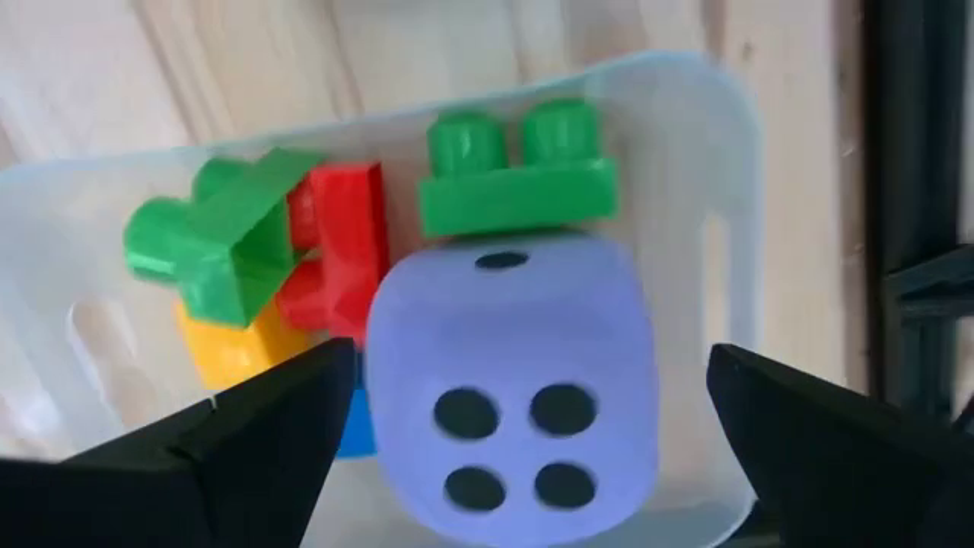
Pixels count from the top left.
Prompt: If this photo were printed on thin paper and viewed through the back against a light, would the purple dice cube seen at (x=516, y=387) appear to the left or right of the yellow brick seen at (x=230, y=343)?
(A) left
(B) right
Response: (A)

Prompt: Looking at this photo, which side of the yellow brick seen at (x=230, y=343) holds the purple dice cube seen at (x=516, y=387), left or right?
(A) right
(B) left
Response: (A)

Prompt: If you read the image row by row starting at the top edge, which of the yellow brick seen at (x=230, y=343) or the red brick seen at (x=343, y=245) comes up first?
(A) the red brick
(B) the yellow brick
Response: (A)

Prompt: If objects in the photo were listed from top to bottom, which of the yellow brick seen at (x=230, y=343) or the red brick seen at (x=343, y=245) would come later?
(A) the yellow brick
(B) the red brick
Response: (A)

